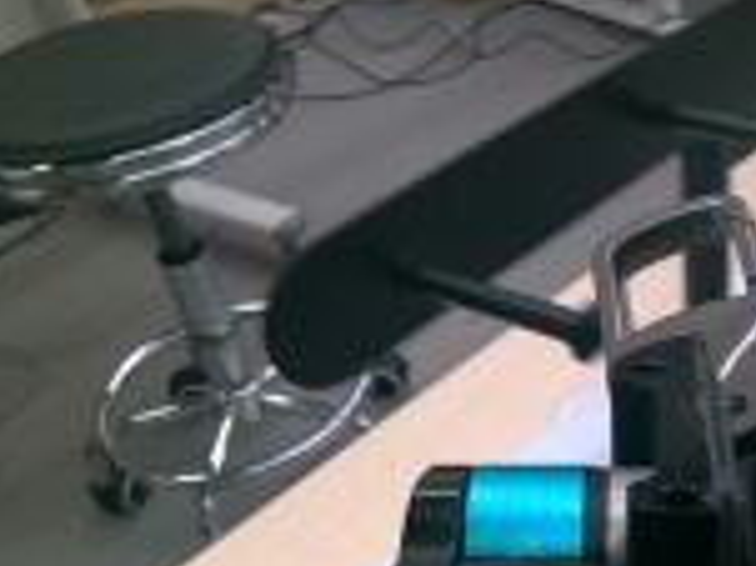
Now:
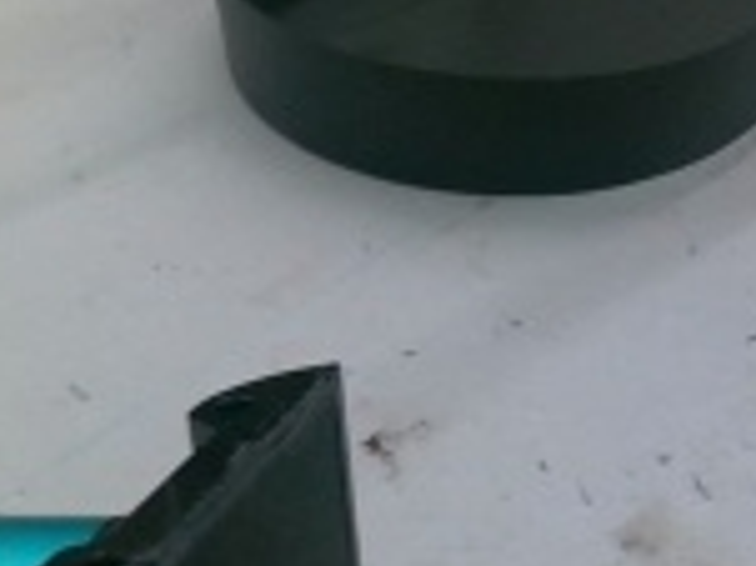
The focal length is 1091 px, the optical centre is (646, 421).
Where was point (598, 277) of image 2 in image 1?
out of view
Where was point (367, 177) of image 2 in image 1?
out of view
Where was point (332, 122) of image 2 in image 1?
out of view
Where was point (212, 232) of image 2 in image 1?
out of view
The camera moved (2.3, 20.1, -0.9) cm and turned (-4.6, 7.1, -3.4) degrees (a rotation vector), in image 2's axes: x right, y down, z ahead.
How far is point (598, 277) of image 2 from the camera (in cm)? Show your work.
In image 1: out of view, so can't triangulate
Depth by eye ~ 23.3 cm
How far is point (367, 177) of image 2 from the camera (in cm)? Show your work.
In image 1: out of view, so can't triangulate
Depth by eye ~ 25.1 cm
